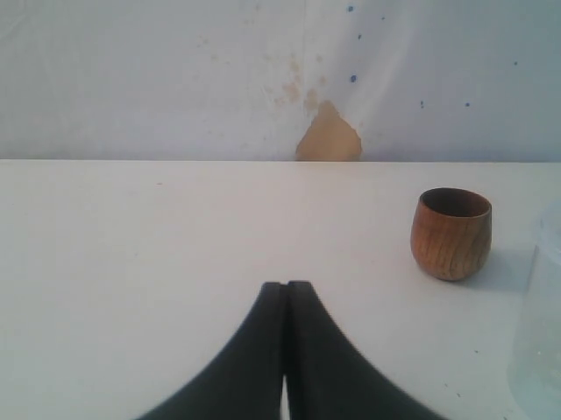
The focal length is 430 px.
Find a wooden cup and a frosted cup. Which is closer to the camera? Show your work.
Wooden cup: pixel (450, 231), depth ≈ 34.9 cm
Frosted cup: pixel (535, 367), depth ≈ 25.2 cm
Comparison: 25.2 < 34.9
Answer: frosted cup
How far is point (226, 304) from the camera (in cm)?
36.1
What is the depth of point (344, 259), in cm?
41.5
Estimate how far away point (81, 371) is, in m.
0.303
